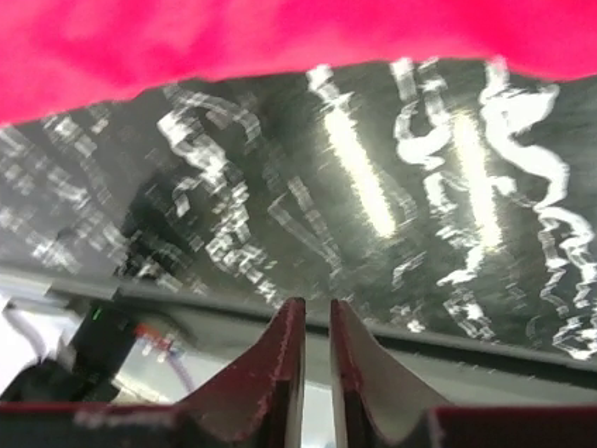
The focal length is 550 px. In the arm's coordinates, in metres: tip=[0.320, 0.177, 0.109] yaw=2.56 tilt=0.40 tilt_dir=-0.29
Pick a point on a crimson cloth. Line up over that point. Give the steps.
Crimson cloth: pixel (17, 7)
Where the gripper would land: (421, 75)
Error right in the picture ≈ -0.172 m
Error up in the picture ≈ -0.003 m
Picture right, in the arm's axes = (cos(yaw), sin(yaw)) = (cos(2.56), sin(2.56)) = (-0.836, 0.549)
Picture up, in the arm's axes = (-sin(yaw), cos(yaw)) = (-0.549, -0.836)
Move = error right · picture right + error up · picture up = -0.172 · (-0.836, 0.549) + (-0.003) · (-0.549, -0.836) = (0.145, -0.092) m
Target = tip + move = (0.320, 0.177) + (0.145, -0.092) = (0.465, 0.085) m
Length of the move = √(0.145² + (-0.092)²) = 0.172 m
Lined up before the move (within 0.02 m)? 0.172 ≥ 0.02, so no
